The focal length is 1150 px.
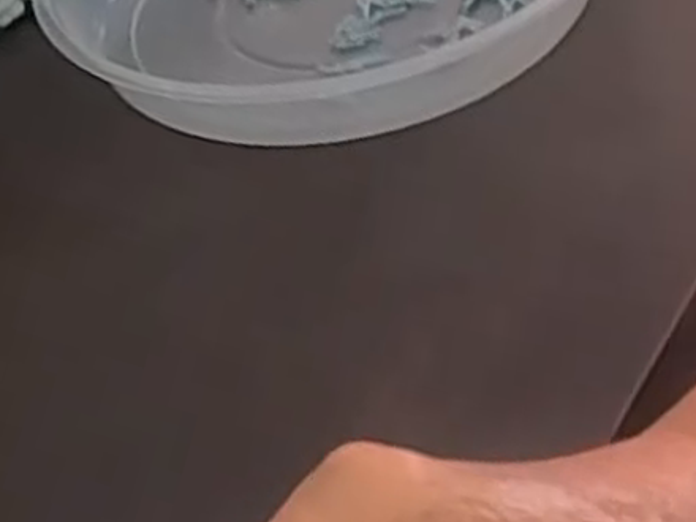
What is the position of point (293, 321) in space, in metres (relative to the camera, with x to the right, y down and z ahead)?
(-0.017, 0.019, 0.362)

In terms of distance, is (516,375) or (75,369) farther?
(75,369)

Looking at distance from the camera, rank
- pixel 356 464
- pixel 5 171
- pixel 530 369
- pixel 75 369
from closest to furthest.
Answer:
pixel 356 464
pixel 530 369
pixel 75 369
pixel 5 171

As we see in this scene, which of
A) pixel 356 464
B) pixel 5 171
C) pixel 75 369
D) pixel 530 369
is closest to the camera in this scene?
pixel 356 464

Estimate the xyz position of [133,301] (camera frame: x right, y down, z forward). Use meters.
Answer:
(-0.070, 0.013, 0.387)

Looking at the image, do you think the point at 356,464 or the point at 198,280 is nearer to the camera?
the point at 356,464

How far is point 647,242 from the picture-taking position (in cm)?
35.6

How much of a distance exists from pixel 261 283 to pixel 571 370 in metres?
0.104

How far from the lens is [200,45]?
478 millimetres

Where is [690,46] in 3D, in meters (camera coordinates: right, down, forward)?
(0.128, -0.080, 0.416)

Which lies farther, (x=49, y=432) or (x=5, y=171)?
(x=5, y=171)

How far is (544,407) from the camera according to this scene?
12.84 inches

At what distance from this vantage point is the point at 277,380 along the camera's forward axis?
35.6cm

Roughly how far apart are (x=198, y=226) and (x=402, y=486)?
0.203 metres

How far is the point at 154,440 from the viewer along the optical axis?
0.357 metres

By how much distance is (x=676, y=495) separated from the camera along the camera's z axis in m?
0.222

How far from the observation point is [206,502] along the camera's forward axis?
1.144ft

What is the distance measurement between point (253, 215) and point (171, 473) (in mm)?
89

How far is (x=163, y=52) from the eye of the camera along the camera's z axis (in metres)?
0.470

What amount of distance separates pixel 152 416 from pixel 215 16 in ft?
0.667

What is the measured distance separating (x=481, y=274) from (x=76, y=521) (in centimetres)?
14.1

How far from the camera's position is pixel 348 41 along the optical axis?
1.501 ft

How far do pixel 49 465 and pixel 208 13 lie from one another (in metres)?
0.219
